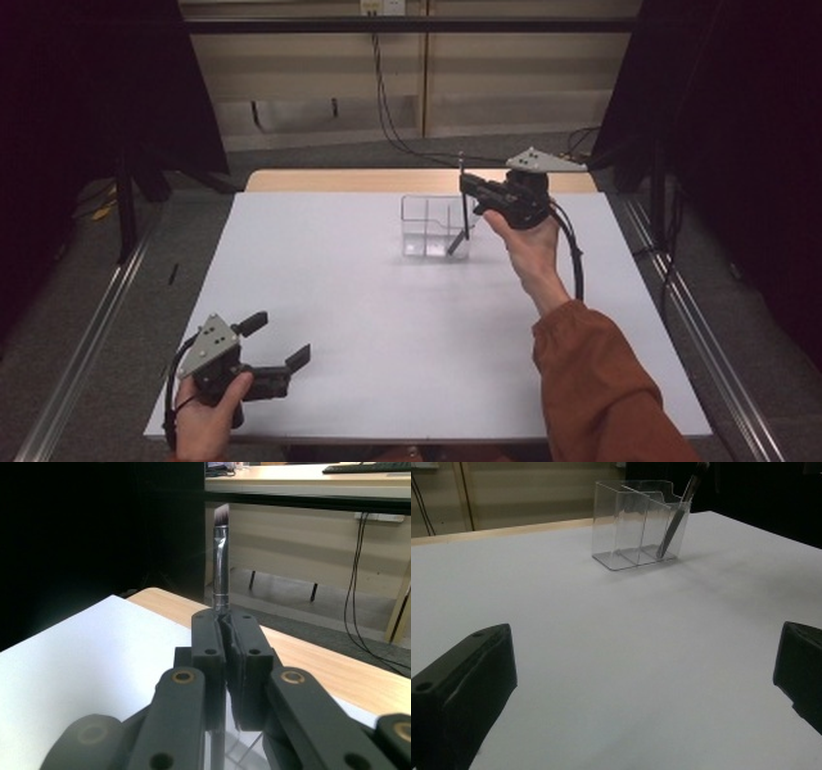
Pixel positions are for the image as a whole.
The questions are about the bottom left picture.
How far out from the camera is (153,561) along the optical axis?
1.211m

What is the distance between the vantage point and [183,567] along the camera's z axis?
1339 mm

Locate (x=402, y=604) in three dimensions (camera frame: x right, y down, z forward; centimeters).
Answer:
(88.8, -4.9, 127.9)

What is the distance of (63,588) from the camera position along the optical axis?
0.893 meters

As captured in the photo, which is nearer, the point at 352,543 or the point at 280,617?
the point at 352,543

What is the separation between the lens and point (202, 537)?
134.2 centimetres

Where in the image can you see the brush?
[220, 558]

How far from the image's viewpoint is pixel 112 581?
1.059 metres

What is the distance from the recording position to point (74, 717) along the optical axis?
326 mm

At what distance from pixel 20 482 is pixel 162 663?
68.9 centimetres

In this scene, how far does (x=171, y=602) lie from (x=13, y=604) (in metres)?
0.523

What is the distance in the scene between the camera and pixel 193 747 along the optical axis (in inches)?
1.95

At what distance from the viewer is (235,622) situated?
0.098 m

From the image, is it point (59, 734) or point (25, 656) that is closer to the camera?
point (59, 734)

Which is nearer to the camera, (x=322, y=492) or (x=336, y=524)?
(x=322, y=492)

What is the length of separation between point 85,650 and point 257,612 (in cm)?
141.3

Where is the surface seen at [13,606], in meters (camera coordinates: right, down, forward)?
(-0.555, -0.028, 0.781)

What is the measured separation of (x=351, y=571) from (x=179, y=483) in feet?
2.877
